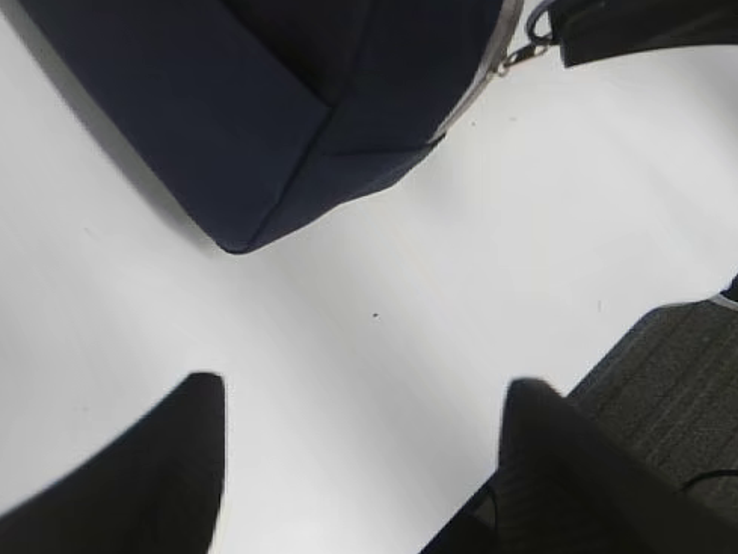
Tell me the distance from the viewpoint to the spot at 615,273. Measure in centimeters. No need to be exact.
~44 cm

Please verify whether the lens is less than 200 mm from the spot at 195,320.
No

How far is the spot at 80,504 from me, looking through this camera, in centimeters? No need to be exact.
~8 cm

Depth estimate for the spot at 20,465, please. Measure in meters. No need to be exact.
~0.34 m

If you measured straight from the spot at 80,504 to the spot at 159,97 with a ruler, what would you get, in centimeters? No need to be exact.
~25 cm

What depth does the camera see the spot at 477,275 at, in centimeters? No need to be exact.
~42 cm

